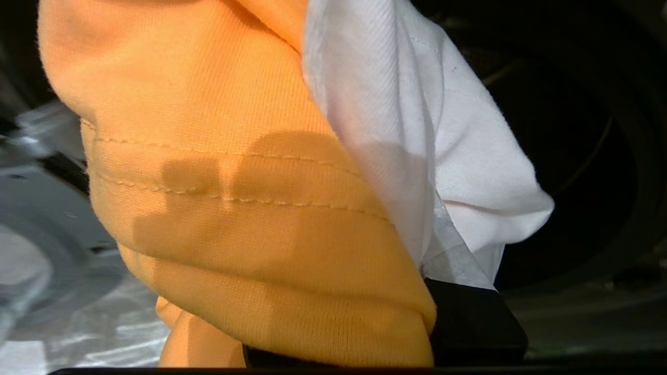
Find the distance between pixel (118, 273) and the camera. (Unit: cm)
About 41.6cm
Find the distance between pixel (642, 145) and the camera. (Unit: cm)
About 18.5cm
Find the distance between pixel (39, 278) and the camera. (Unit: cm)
About 39.2cm
